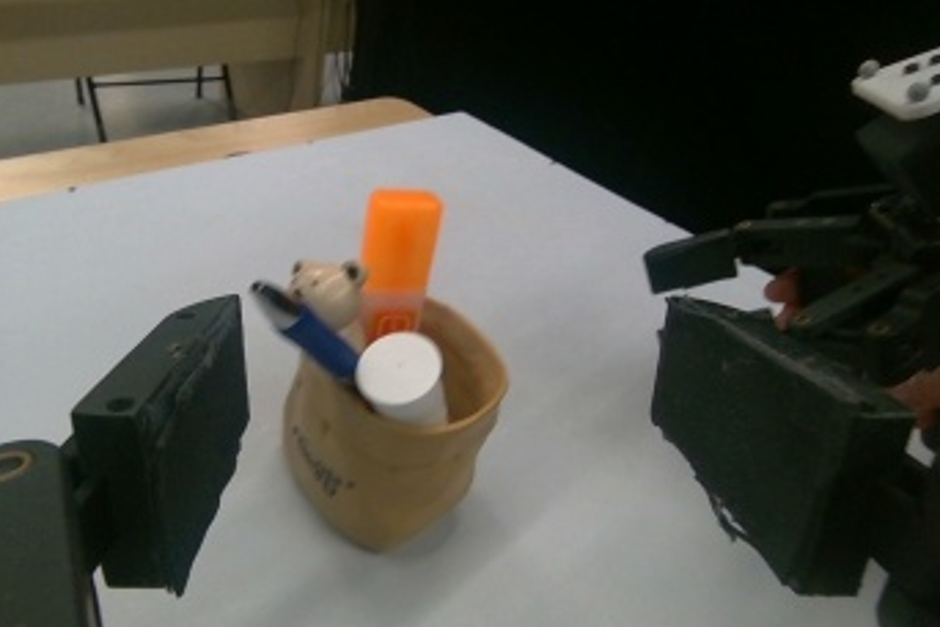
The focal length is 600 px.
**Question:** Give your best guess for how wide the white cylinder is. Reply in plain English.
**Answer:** Looks like 26 mm.

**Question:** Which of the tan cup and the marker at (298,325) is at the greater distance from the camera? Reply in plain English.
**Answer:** The tan cup is farther.

